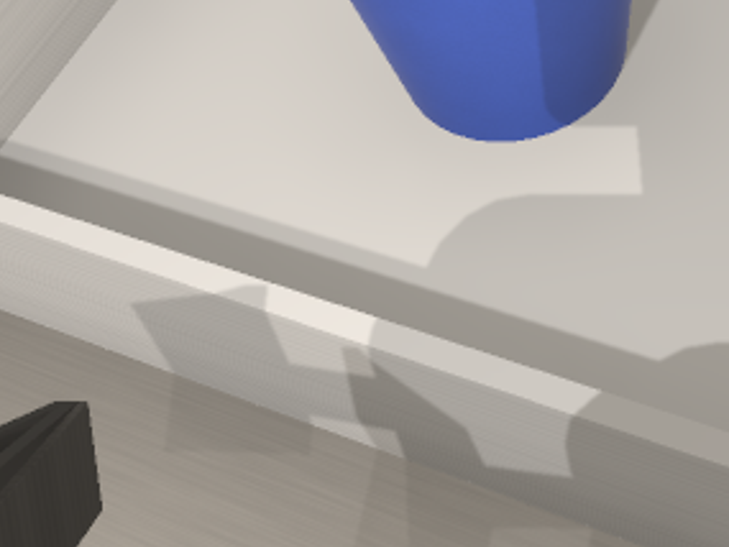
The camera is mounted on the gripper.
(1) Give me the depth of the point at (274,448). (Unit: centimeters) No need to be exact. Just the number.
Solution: 26
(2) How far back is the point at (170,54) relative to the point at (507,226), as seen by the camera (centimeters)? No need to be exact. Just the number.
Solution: 6
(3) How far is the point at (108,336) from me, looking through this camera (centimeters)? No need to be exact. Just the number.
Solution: 27
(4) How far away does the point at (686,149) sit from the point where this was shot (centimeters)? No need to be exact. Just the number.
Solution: 26
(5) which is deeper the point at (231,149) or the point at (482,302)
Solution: point at (231,149)
